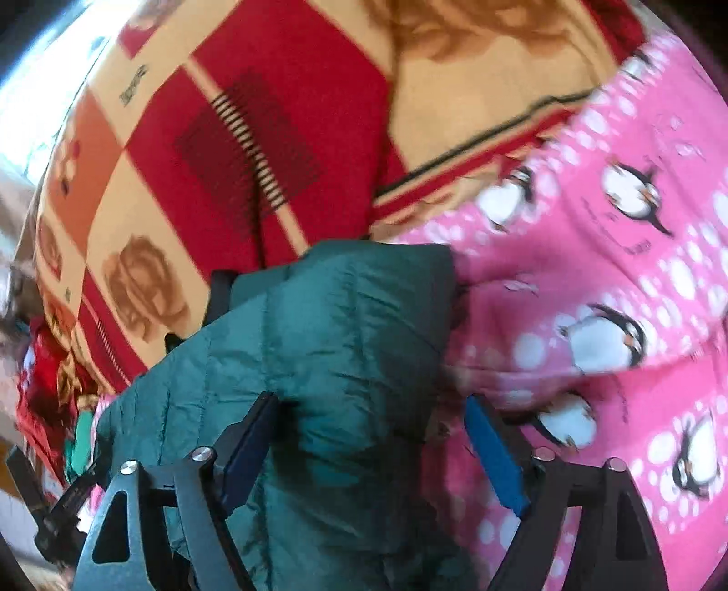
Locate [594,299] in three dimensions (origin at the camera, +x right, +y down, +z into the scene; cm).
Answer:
(12.8, -1.1, 11.9)

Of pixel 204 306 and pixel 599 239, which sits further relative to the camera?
pixel 204 306

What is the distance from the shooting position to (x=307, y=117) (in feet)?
0.597

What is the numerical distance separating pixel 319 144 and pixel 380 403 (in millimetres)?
199

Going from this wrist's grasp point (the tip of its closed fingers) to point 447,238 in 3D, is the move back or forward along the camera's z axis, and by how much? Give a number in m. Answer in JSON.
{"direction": "forward", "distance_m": 0.057}

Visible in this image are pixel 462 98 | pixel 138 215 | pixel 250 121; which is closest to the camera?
pixel 462 98

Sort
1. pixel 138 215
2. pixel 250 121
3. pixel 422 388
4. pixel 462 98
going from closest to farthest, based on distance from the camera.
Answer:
1. pixel 422 388
2. pixel 462 98
3. pixel 250 121
4. pixel 138 215

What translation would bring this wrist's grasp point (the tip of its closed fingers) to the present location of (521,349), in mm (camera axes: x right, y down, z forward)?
(82, -20, 5)

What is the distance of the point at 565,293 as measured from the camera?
13.3 centimetres

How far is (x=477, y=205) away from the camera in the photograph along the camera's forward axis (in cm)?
17.4

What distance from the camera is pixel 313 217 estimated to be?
0.221m

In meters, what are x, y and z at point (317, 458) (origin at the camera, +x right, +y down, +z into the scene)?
(-0.018, 0.053, 0.096)

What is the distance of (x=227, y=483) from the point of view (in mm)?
61

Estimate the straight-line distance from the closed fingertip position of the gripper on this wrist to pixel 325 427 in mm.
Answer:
33

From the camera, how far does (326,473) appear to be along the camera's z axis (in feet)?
0.300

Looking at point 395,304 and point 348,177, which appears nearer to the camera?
point 395,304

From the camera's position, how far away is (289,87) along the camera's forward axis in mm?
168

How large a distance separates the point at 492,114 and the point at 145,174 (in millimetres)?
351

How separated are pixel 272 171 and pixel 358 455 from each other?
225 mm

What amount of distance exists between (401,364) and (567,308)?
0.339 ft

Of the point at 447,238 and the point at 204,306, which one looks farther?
the point at 204,306

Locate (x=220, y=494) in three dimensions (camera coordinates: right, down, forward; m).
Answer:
(-0.039, 0.047, 0.056)

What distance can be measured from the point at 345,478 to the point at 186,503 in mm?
58

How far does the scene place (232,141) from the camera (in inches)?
7.71

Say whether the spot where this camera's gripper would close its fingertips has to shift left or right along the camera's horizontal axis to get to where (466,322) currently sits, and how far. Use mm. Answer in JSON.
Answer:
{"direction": "right", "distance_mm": 60}

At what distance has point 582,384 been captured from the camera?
11.3 cm

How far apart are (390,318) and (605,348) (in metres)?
0.113
